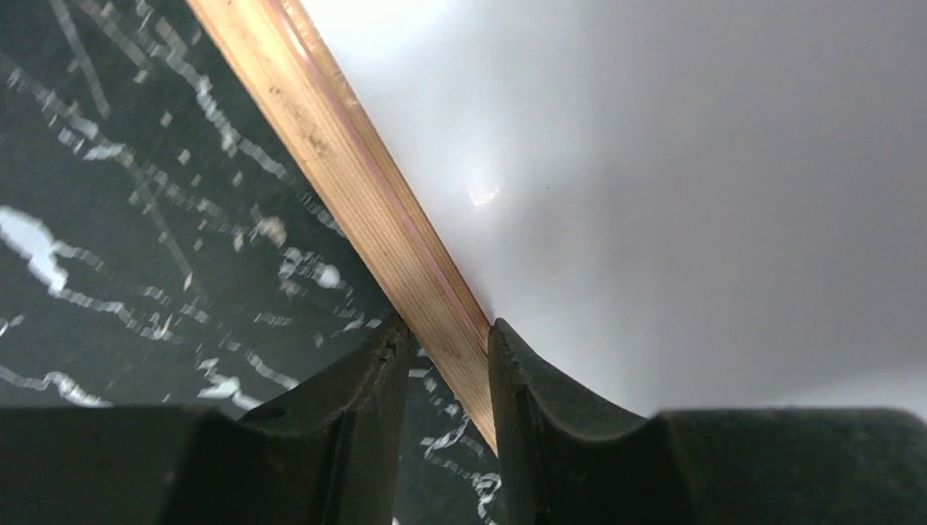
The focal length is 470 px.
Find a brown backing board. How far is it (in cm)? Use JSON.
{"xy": [261, 30], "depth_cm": 11.4}
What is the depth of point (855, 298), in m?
0.18
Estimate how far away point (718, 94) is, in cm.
13.9
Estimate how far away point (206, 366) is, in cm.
15.8
